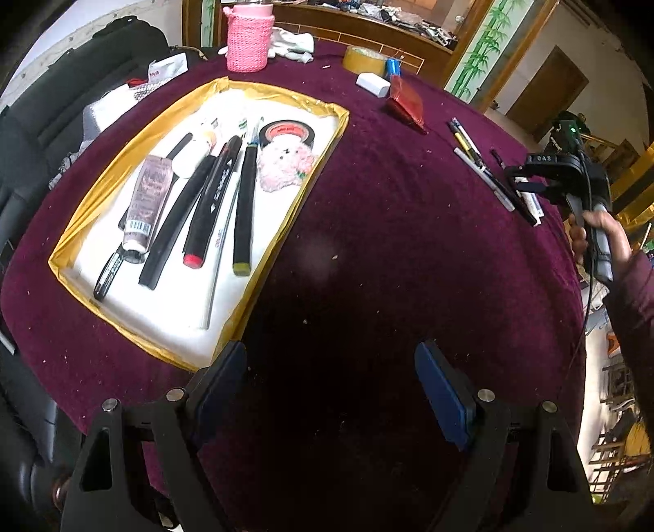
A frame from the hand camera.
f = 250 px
Could you check which is nearer to the camera, the gold-rimmed tray at pixel (285,228) or the point at (202,165)?
The gold-rimmed tray at pixel (285,228)
dist the point at (202,165) to the gold-rimmed tray at pixel (285,228)? [cm]
12.0 cm
Distance between the point at (231,291) and the point at (270,465) please
[cm]
13.2 cm
Please report the distance between the lens and the point at (206,461). [cm]
12.6 cm
Does the gap between the lens and the point at (219,455) exceed 30 cm? Reply YES or NO.
NO
Figure out whether the point at (450,190) or the point at (270,465) is nearer the camera.
The point at (270,465)
What's the range from the camera to the point at (231,291)? [cm]
17.5 cm
